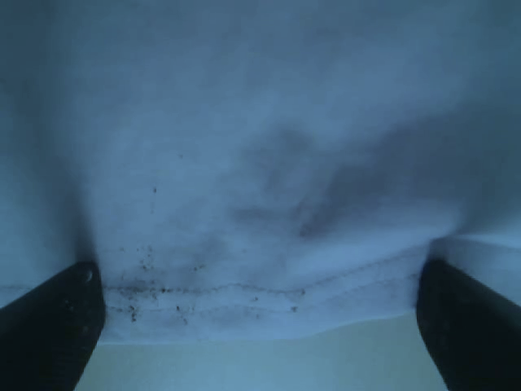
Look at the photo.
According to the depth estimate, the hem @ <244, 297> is 11.7 cm from the camera.
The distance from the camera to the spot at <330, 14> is 9.1 cm.
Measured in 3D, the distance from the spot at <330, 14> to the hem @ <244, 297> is 7.9 cm.
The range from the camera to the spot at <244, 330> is 11.8 cm.
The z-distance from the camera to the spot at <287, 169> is 10.4 cm.
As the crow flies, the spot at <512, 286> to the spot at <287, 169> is 7.1 cm.
